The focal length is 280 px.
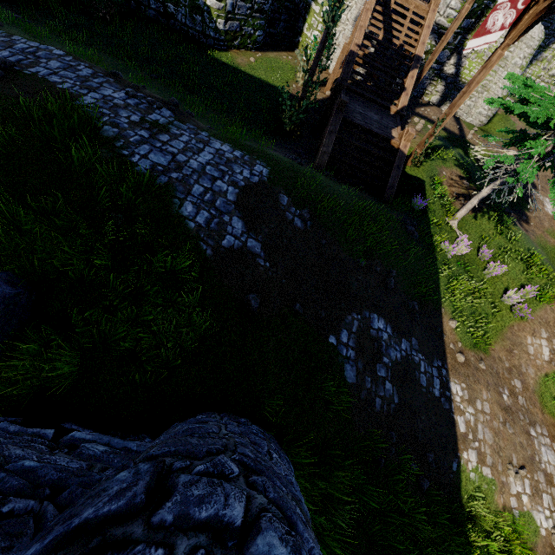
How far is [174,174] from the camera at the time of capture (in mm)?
5855

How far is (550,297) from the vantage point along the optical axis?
37.3ft

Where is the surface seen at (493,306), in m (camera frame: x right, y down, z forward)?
(8.83, 1.19, 11.32)

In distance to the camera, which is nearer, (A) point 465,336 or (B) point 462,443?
(B) point 462,443

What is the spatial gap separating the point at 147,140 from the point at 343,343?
6415mm

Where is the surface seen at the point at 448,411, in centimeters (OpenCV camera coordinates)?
(501, 392, 812)

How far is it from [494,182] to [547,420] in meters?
8.97

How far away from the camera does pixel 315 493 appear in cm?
462

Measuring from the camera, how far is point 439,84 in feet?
66.0

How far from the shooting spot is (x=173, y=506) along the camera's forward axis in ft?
4.76

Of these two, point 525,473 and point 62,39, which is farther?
point 62,39

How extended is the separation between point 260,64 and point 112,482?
2042 centimetres

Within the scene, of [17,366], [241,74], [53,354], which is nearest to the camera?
[17,366]

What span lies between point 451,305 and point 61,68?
13424 millimetres

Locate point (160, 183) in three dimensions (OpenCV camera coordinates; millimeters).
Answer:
(-2207, -1780, 5250)

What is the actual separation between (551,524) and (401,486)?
5794 millimetres

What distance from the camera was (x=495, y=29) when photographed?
8.88 metres

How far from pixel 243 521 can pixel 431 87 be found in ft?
87.7

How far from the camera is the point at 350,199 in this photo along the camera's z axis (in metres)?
9.19

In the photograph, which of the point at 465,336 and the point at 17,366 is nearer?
the point at 17,366

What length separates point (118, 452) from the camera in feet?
9.30

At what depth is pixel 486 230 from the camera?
13617mm

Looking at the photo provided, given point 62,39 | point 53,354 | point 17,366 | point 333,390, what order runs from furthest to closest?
1. point 62,39
2. point 333,390
3. point 53,354
4. point 17,366
